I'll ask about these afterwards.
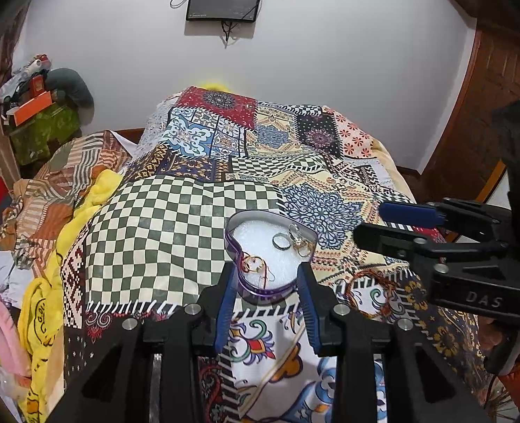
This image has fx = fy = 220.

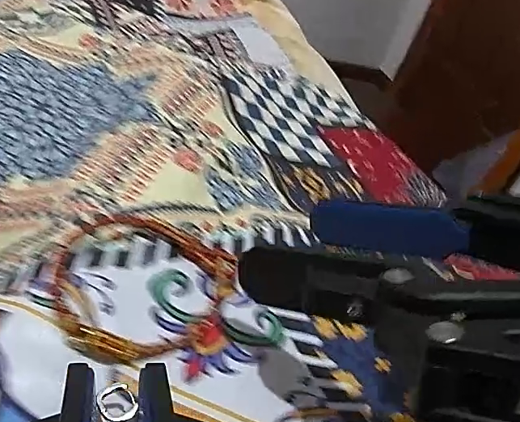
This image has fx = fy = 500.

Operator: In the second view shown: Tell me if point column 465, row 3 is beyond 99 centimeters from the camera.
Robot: Yes
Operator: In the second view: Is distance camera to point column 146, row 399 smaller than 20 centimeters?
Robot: Yes
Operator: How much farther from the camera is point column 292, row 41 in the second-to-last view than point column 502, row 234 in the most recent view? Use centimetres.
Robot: 85.0 centimeters
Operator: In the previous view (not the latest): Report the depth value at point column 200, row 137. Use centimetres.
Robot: 46.9 centimeters
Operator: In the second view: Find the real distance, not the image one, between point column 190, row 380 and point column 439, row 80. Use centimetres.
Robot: 206.1 centimeters
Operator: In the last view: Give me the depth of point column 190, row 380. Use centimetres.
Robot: 14.1 centimeters
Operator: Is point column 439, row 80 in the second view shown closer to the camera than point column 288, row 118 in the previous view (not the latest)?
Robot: No
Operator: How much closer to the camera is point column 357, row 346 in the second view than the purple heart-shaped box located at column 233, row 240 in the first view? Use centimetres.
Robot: 3.7 centimeters
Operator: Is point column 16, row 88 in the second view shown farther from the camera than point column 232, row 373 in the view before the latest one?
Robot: Yes
